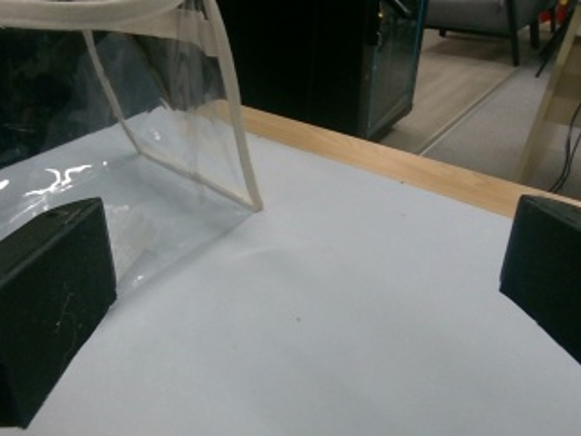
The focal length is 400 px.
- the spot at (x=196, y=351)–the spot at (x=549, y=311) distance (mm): 225
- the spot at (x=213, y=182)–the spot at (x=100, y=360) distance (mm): 207
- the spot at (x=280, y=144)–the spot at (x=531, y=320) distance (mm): 323
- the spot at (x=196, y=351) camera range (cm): 26
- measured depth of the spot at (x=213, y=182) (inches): 16
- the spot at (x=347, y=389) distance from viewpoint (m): 0.24
